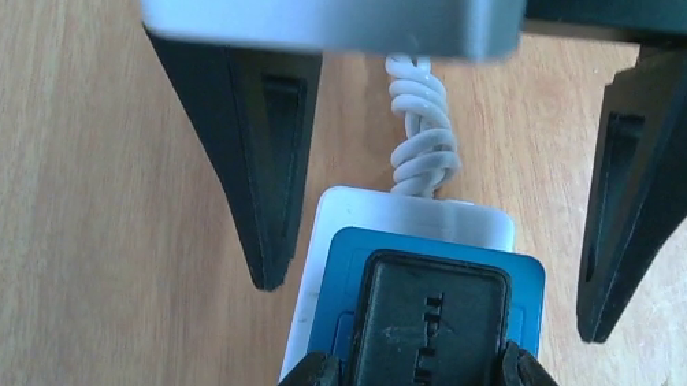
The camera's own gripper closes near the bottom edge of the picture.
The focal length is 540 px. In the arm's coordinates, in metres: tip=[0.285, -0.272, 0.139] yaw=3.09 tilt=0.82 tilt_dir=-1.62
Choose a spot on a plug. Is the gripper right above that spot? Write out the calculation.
Plug: pixel (422, 366)
Where the gripper would land: (417, 380)
Error right in the image ≈ 0.000 m
Error up in the image ≈ 0.002 m
Image right, in the arm's axes = (cos(yaw), sin(yaw)) = (cos(3.09), sin(3.09)) = (-0.999, 0.052)
Image up, in the arm's axes = (-sin(yaw), cos(yaw)) = (-0.052, -0.999)
Move = error right × image right + error up × image up = 0.000 × (-0.999, 0.052) + 0.002 × (-0.052, -0.999) = (0.000, -0.002) m
New position = tip + move = (0.285, -0.272) + (0.000, -0.002) = (0.285, -0.274) m
Length of the move = √(0.000² + (-0.002)²) = 0.002 m
Lined up (within 0.02 m)? 0.002 < 0.02, so yes
